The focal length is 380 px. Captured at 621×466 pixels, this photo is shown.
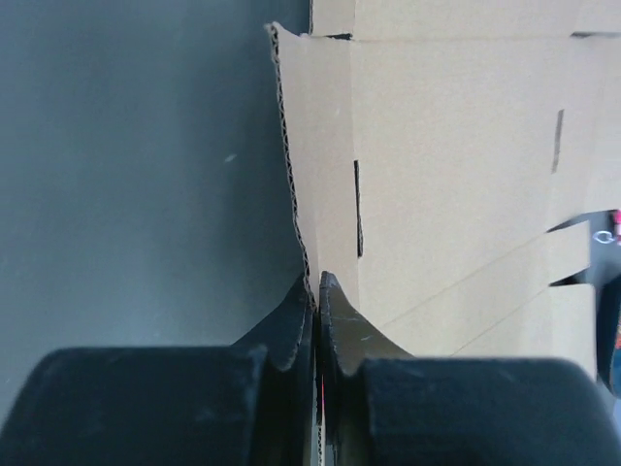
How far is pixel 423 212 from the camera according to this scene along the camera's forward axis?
0.27 m

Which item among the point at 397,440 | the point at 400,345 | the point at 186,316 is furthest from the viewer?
the point at 400,345

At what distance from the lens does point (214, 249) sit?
0.20m

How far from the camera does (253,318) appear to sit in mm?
218

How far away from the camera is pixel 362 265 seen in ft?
0.81

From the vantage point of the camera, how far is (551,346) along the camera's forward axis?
0.43 meters

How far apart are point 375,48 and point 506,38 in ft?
0.46

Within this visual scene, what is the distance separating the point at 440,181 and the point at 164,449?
275 millimetres

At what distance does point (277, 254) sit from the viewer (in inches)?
8.71

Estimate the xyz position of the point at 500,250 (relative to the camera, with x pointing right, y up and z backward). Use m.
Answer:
(0.168, -0.016, -0.344)

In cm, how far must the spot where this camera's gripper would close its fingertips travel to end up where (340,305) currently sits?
4.1

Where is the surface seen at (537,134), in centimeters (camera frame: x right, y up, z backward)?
(20.3, 9.1, -34.4)

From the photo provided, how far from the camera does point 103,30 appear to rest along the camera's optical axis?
0.16m

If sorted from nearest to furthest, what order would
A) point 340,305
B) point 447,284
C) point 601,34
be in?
point 340,305, point 447,284, point 601,34

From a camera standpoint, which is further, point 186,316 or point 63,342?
point 186,316

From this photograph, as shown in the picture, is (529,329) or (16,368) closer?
(16,368)

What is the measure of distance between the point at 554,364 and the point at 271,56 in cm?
20.3

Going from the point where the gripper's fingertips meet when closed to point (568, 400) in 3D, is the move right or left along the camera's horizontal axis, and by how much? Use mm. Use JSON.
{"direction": "right", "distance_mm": 20}

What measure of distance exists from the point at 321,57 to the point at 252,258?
0.375 ft

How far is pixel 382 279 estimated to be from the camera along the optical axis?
26.2 cm

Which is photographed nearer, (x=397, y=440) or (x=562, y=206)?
(x=397, y=440)

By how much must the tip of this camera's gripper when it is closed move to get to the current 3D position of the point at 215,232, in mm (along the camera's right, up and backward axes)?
(-53, 20, -49)

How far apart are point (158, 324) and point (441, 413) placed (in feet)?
0.61

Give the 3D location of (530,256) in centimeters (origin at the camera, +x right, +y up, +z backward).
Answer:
(21.5, -2.3, -37.6)

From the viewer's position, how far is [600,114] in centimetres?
40.3

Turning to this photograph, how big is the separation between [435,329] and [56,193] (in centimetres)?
27.2

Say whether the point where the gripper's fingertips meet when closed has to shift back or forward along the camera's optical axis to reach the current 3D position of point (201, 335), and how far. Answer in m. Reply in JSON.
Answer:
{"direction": "forward", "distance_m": 0.054}
